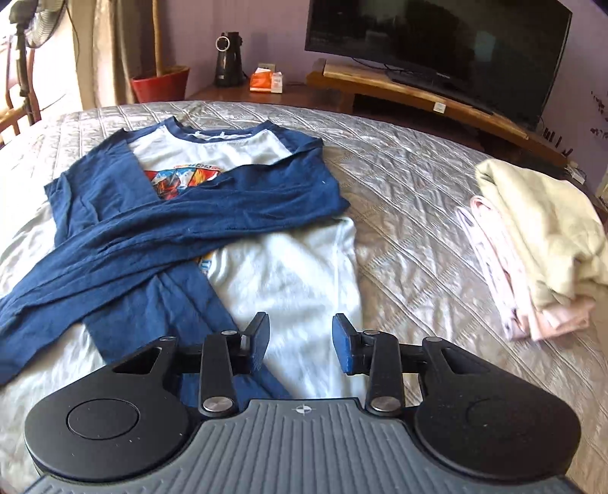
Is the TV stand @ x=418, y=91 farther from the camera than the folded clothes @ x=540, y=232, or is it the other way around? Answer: TV stand
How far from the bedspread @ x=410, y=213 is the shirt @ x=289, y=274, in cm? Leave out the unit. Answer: 16.4
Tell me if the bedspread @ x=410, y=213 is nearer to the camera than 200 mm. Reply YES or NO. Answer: NO
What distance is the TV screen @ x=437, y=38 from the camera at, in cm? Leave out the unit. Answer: 73.3
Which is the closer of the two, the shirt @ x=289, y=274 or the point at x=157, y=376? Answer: point at x=157, y=376
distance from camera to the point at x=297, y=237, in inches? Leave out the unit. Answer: 9.6
